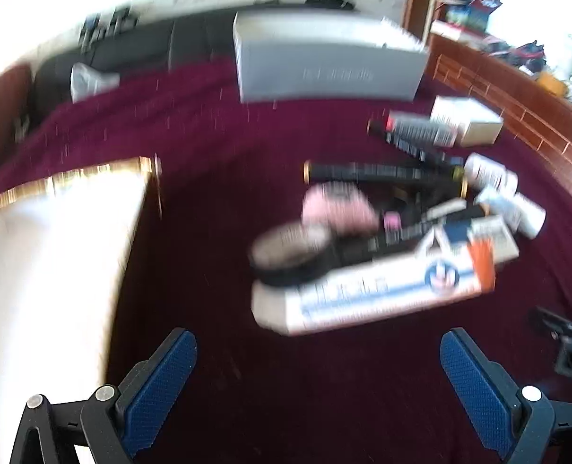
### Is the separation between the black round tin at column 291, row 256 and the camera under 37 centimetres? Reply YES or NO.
YES.

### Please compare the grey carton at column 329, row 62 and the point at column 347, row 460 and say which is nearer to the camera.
The point at column 347, row 460.

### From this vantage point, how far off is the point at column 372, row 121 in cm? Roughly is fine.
~36 centimetres.

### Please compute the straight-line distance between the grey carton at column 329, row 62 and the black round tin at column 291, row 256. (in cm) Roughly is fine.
~29 centimetres.

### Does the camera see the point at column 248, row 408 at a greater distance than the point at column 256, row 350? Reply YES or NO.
NO.

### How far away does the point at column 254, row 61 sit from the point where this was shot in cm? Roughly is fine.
~32 centimetres.

